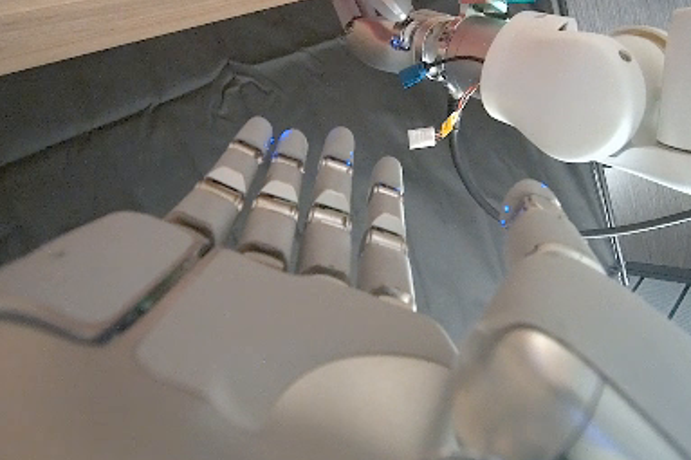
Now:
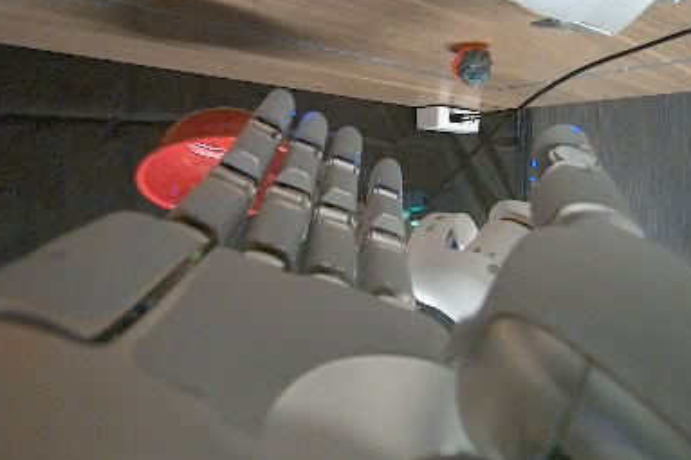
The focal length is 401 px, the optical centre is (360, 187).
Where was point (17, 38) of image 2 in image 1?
[18, 58]
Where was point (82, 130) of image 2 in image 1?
[124, 132]
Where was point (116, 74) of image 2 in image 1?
[128, 59]
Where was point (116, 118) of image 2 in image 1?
[149, 105]
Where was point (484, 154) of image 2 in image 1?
out of view
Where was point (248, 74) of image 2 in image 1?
out of view
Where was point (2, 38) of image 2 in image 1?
[3, 65]
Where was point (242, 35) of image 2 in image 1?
out of view
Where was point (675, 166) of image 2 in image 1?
out of view
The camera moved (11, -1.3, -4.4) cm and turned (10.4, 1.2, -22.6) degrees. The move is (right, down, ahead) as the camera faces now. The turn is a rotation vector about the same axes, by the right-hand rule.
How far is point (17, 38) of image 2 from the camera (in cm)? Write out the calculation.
Match in image 1: (18, 58)
Lens distortion: small, but non-square pixels can throw off triangulation
Depth by eye ~ 49.6 cm
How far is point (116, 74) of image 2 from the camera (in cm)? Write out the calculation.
Match in image 1: (128, 59)
Lens distortion: small, but non-square pixels can throw off triangulation
Depth by eye ~ 59.1 cm
